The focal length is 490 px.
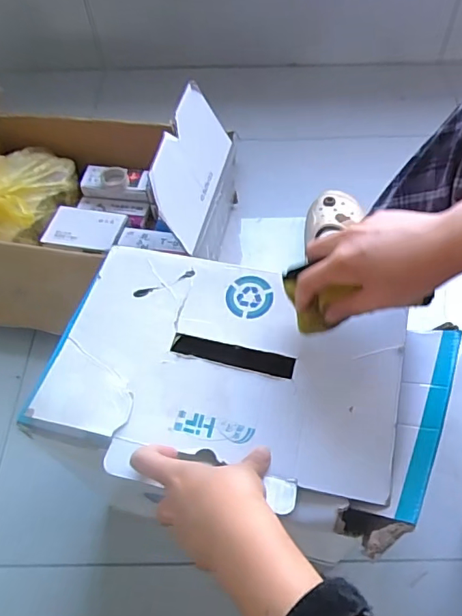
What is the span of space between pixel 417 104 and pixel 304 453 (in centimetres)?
93.3

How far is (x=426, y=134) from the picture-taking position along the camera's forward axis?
0.999 metres

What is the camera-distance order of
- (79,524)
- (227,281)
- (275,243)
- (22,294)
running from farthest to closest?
(275,243), (22,294), (79,524), (227,281)

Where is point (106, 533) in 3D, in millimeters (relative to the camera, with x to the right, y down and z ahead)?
(-158, 288, 625)

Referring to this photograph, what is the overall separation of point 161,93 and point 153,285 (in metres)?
0.903

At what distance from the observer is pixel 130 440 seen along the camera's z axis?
1.269ft

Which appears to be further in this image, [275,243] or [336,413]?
[275,243]

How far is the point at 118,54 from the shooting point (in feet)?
3.930

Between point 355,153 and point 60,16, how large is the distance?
0.741m

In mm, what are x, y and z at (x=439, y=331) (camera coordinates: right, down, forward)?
(192, 22, 443)

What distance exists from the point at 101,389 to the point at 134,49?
1044 mm

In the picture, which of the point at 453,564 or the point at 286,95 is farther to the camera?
the point at 286,95

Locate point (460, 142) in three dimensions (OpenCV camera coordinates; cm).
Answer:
(21.6, -15.5, 45.7)

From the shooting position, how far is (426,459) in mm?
380

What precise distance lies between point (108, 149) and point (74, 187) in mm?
94

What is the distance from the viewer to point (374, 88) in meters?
1.187

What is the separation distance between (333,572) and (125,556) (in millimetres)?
255

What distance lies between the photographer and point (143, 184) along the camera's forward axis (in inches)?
34.55

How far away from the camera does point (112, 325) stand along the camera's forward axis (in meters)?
0.445

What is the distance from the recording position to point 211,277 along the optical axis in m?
0.472

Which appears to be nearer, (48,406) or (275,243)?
(48,406)

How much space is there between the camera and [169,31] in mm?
1185

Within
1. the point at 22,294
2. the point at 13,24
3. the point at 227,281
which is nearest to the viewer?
the point at 227,281
